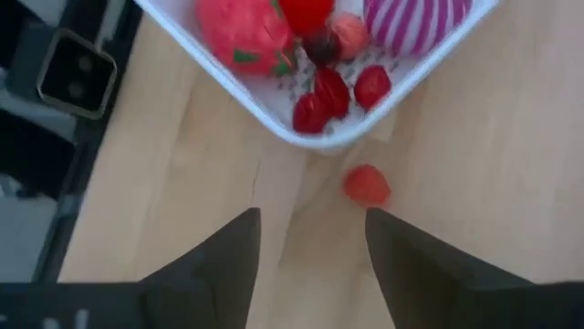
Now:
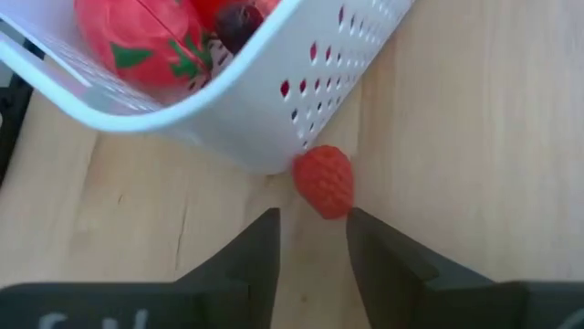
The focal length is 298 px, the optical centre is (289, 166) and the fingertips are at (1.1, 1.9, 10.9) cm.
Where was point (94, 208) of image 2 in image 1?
[186, 151]
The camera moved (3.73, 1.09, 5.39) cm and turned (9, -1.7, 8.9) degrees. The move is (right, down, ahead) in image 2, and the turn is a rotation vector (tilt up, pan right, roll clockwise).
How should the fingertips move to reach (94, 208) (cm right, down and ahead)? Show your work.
In image 1: (186, 151)
Lens distortion: small
Corrected for the turn = (186, 151) rotated by (-9, 1.7, -8.9) degrees = (198, 213)
Shift in x = 198 - 94 = 104 px
Pixels from centre = 198 - 289 = -91 px
Depth = (focal length * move right - pixels from centre * move ahead) / shift = (298 * 3.73 - (-91) * 5.39) / 104 = (1111.54 - (-490.49)) / 104 = 1602.03 / 104 = 15.4 cm
Right of the camera = (x - centre x) * depth / focal length = (94 - 289) * 15.4 / 298 = -10.1 cm
Down from the camera = (y - centre y) * depth / focal length = (208 - 166) * 15.4 / 298 = 2.2 cm
From the fingertips = (right, down, depth) - fingertips = (-10.1, 2.2, 15.4) - (1.1, 1.9, 10.9) = (-11.2, 0.3, 4.5) cm
Would closing now pinch that exact spot? no
